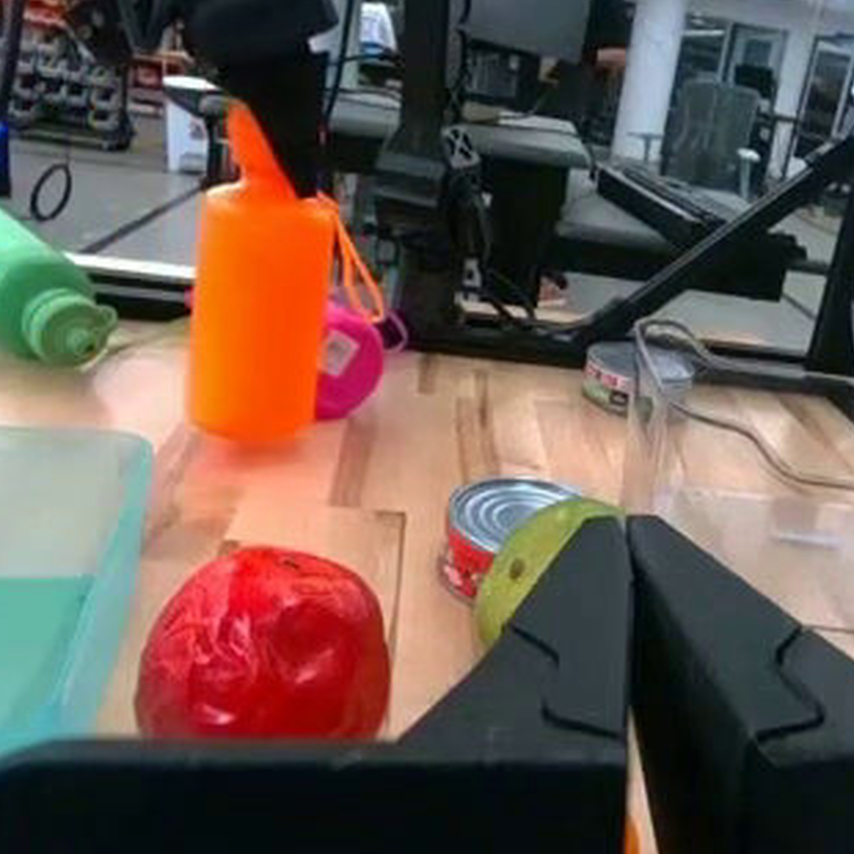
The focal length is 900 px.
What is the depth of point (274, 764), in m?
0.04
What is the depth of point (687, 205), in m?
1.21
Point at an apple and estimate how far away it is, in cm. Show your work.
Position in the image: (268, 640)
Edge pixels: (147, 641), (387, 641)
Apparent span = 387 - 147 = 240 px
Actual span: about 7.4 cm
Depth = focal length * actual span / apparent span = 900 * 7.4 / 240 = 27.8 cm
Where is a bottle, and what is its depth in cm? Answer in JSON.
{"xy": [265, 276], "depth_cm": 47.8}
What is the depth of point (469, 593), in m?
0.42
